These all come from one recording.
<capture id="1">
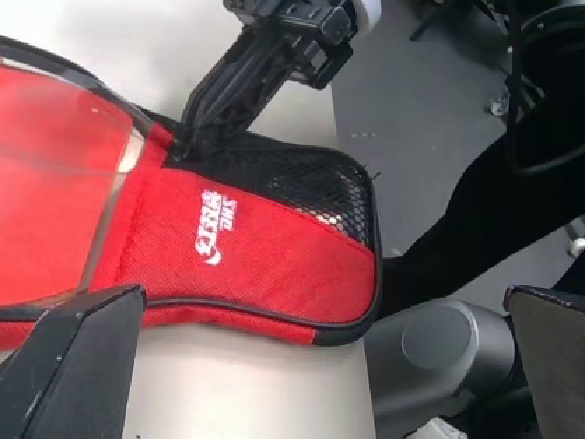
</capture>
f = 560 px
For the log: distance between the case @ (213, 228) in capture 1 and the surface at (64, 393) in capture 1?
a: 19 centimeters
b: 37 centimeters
a
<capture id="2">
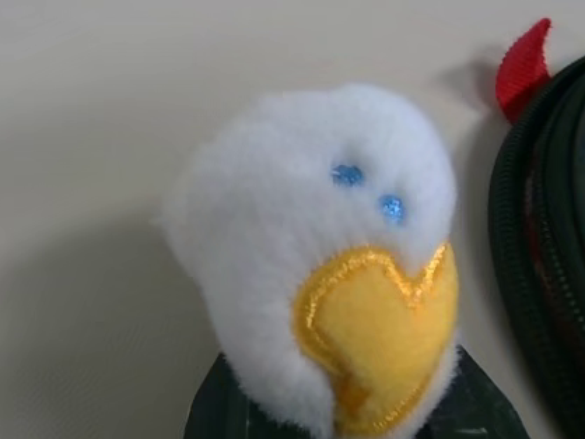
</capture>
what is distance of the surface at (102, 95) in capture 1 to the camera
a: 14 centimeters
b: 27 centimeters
b
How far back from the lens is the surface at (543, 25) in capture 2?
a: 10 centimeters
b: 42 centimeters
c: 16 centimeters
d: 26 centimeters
c
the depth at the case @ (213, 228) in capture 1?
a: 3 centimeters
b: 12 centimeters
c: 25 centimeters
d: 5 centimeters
c
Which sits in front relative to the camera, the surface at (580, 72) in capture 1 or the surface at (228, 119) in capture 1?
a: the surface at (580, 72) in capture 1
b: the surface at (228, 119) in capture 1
b
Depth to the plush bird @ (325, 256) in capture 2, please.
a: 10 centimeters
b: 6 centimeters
b
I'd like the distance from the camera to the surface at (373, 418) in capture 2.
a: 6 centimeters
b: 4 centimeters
a
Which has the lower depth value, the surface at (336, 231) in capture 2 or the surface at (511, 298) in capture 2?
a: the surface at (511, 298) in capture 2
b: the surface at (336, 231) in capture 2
b
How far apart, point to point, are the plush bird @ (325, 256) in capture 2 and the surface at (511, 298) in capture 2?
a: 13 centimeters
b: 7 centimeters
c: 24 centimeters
b
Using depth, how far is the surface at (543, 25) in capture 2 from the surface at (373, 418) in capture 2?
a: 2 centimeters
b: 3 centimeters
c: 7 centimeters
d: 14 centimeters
d
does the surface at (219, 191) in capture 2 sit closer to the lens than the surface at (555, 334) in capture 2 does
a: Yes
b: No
a
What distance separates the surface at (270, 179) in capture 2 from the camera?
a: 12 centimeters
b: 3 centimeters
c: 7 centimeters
c
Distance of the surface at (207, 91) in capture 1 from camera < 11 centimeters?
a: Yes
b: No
b
